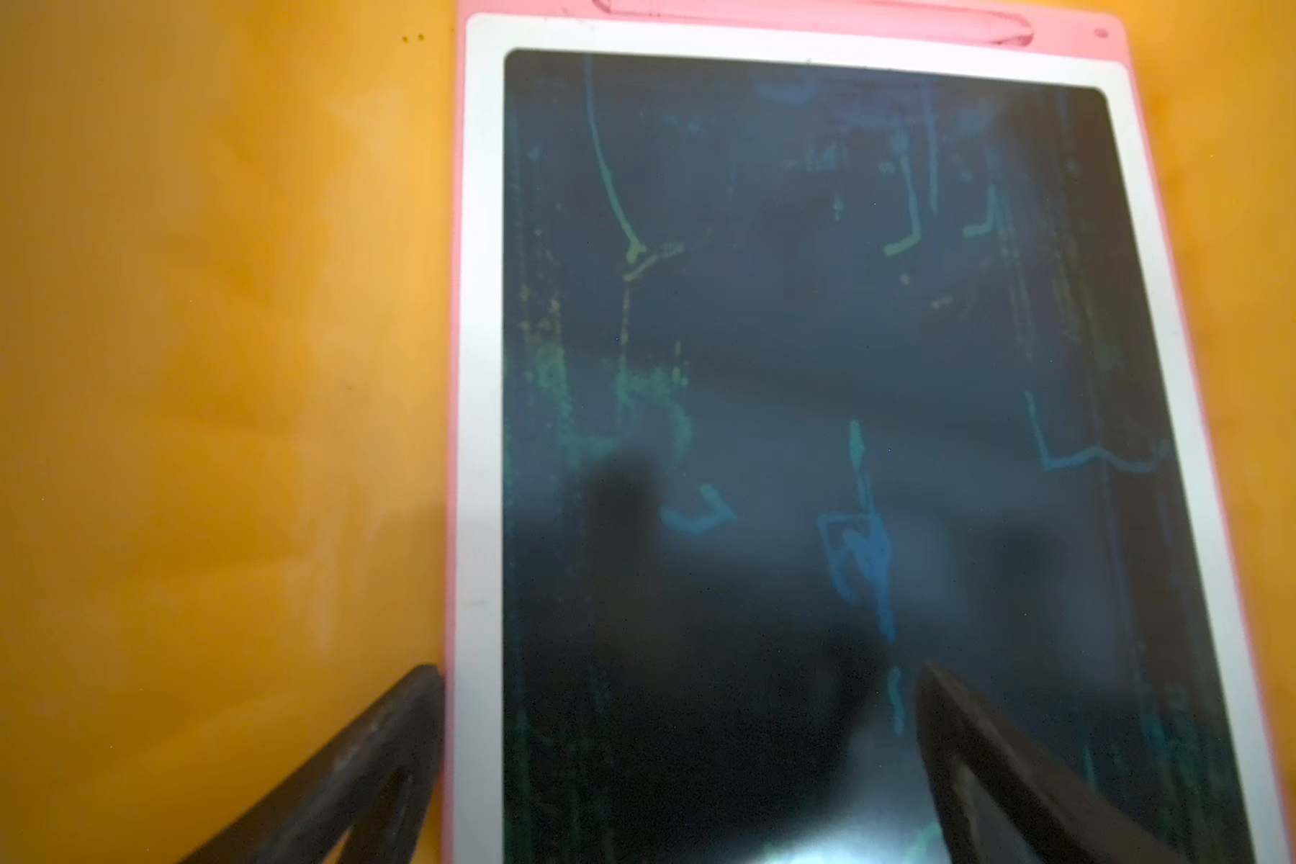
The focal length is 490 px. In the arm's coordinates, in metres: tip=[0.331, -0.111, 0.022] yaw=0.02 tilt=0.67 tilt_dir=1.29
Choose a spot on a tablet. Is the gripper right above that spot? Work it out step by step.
Tablet: at (832, 448)
Spot straight below the gripper: (683, 691)
Error right in the image ≈ 0.034 m
Error up in the image ≈ 0.047 m
Image right, in the arm's axes = (cos(yaw), sin(yaw)) = (cos(0.02), sin(0.02)) = (1.000, 0.020)
Image up, in the arm's axes = (-sin(yaw), cos(yaw)) = (-0.020, 1.000)
Move = error right · image right + error up · image up = 0.034 · (1.000, 0.020) + 0.047 · (-0.020, 1.000) = (0.033, 0.048) m
New position = tip + move = (0.331, -0.111) + (0.033, 0.048) = (0.364, -0.063) m
Length of the move = √(0.033² + 0.048²) = 0.058 m
Lined up (within 0.02 m)? 0.058 ≥ 0.02, so no
